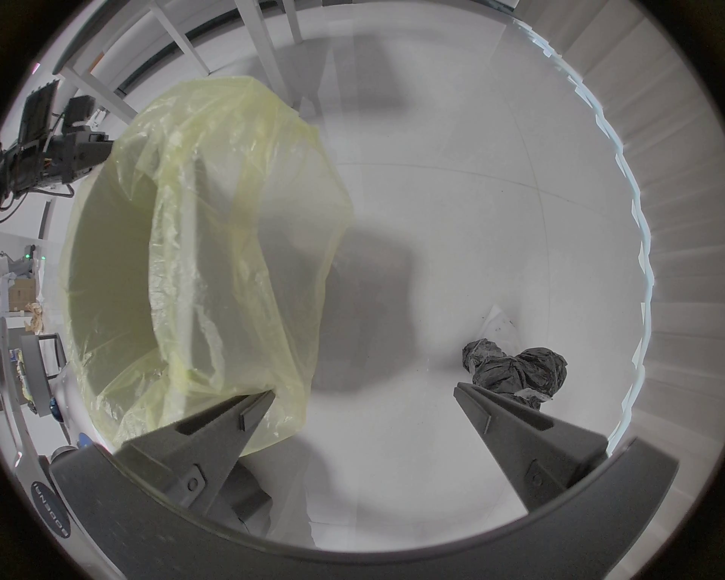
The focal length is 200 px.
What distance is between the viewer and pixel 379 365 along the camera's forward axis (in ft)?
0.965

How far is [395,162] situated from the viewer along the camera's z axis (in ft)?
0.979

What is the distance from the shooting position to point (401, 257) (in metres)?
0.296

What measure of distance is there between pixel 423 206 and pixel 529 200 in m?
0.236

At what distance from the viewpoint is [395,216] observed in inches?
11.70

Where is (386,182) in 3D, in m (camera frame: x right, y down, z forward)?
(0.040, -0.179, 0.298)

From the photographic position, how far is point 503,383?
0.171m

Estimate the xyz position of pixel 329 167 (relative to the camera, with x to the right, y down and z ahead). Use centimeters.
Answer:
(-5.7, -20.9, 29.8)

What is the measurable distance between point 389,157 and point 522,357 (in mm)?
357

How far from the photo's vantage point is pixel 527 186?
11.57 inches

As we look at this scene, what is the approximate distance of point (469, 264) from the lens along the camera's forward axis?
0.294 meters

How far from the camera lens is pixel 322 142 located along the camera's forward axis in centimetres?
30.2

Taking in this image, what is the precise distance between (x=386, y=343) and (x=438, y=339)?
0.270 feet

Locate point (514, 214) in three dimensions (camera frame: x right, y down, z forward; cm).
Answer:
(28.4, -14.2, 29.4)

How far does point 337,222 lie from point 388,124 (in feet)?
0.740

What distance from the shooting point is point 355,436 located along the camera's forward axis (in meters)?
0.293

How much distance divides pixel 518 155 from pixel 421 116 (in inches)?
8.78

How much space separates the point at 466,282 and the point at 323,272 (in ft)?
0.747
